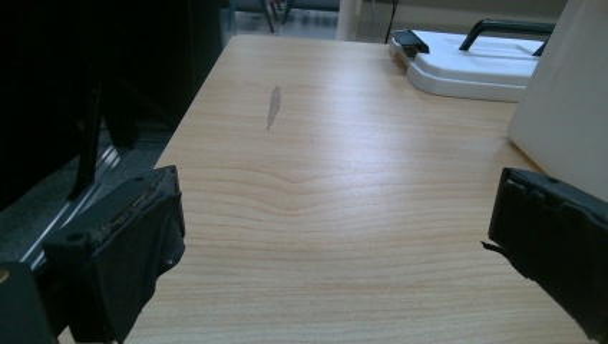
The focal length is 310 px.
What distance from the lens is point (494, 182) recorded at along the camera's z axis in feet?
0.71

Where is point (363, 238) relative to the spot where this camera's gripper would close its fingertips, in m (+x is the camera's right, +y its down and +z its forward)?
(0.022, 0.033, 0.054)

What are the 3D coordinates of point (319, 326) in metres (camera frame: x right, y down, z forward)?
(0.006, 0.062, 0.126)

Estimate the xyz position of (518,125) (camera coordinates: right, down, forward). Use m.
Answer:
(0.175, -0.038, 0.252)

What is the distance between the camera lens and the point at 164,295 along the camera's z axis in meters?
0.13

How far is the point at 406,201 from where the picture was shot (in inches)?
7.59

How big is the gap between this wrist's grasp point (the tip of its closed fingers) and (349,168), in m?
0.11

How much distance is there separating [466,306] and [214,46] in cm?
115.6

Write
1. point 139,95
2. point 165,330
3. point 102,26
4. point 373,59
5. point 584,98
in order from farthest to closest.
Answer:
point 139,95, point 102,26, point 373,59, point 584,98, point 165,330

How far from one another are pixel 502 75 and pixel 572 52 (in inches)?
5.17

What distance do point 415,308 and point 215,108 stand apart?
219 millimetres

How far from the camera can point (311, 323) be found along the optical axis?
0.13 meters

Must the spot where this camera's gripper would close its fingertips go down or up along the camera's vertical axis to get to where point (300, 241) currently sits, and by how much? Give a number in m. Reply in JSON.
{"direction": "down", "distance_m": 0.034}

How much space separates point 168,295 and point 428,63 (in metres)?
0.34

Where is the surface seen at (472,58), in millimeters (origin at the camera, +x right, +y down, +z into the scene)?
(200, -136, 367)

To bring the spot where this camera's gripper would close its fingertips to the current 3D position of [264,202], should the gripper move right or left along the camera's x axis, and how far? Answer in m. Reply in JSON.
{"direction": "left", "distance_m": 0.033}

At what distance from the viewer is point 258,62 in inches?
14.98

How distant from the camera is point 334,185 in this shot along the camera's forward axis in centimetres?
19.9

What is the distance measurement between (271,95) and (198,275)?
0.20 metres

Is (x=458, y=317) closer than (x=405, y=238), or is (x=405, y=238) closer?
(x=458, y=317)

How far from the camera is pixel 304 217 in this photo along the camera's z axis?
17.4cm

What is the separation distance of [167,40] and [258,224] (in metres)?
1.16

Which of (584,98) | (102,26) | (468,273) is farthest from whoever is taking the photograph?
(102,26)

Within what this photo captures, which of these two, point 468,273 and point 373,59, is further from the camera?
point 373,59

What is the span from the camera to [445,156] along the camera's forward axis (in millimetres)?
240

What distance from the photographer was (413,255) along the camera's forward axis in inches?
6.25
